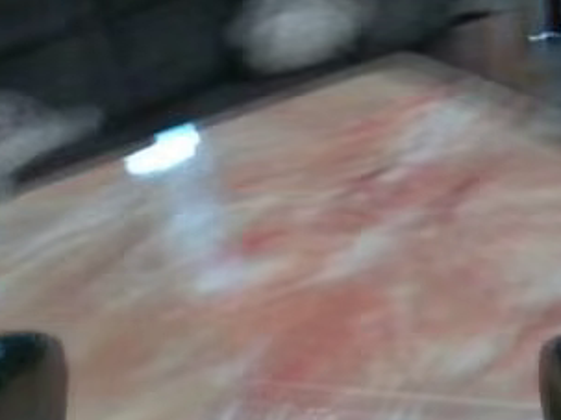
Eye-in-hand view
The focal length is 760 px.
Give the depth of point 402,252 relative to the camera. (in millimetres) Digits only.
468
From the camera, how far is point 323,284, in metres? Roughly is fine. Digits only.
0.46
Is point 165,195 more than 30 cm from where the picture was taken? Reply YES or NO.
YES.
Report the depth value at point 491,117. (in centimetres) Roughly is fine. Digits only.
64
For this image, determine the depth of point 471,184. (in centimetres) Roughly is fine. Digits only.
53
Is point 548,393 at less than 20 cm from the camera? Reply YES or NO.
YES.
